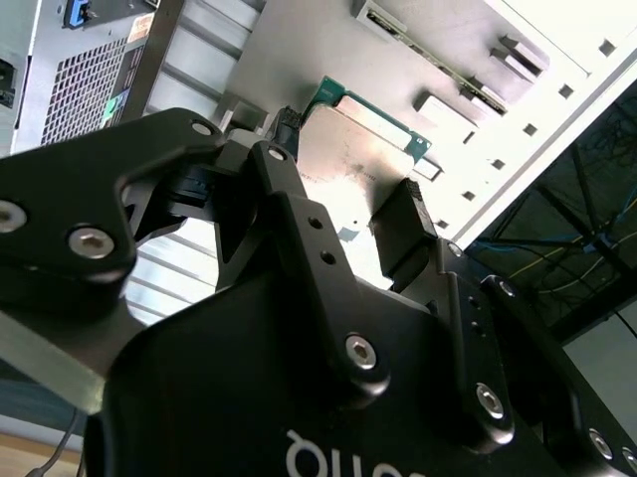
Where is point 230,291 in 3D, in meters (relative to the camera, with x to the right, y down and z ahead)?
(-0.016, 0.010, 0.076)

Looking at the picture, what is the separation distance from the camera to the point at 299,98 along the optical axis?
33.1 cm

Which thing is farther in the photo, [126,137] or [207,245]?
[207,245]

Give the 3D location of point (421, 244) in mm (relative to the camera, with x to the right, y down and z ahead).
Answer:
(36, 3, 136)

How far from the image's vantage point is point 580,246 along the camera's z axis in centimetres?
108.3

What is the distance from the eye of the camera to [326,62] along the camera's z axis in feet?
1.032

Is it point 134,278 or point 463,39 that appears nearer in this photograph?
point 463,39

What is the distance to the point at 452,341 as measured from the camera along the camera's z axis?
86 mm

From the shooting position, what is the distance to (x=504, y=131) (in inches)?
13.99

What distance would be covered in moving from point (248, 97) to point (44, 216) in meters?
0.290

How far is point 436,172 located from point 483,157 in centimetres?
5.0

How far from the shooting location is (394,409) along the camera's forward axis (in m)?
0.071

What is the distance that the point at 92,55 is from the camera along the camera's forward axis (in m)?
0.216

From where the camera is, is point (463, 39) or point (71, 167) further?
point (463, 39)

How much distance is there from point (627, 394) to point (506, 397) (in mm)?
1410

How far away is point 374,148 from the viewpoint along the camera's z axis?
0.476 feet

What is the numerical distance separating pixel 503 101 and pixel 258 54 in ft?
0.647

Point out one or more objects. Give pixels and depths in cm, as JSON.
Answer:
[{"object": "chip", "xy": [363, 149], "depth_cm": 14.5}]
